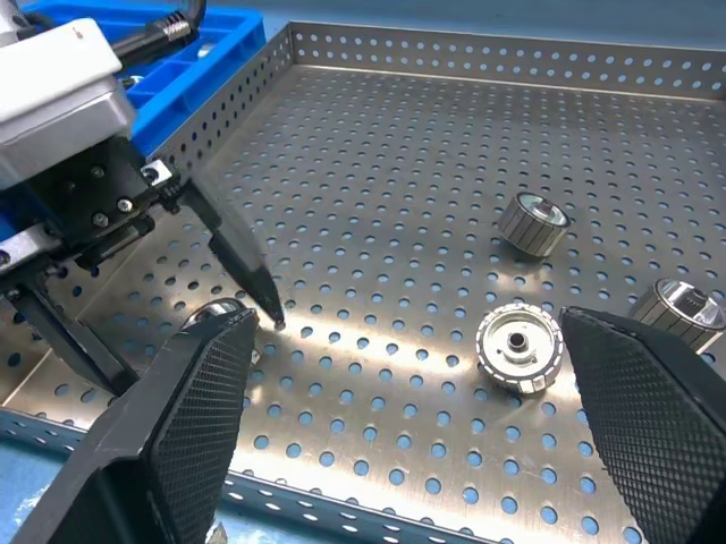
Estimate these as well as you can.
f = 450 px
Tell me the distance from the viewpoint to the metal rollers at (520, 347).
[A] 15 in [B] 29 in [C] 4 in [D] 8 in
[D]
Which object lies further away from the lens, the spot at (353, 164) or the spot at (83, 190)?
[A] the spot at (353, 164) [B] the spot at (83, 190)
[A]
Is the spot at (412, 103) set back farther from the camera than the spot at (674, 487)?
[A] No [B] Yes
[B]
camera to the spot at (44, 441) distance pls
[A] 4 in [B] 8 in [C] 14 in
[B]
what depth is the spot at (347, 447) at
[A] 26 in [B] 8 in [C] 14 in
[B]
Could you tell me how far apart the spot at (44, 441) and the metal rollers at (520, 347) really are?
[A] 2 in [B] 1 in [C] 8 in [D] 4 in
[C]
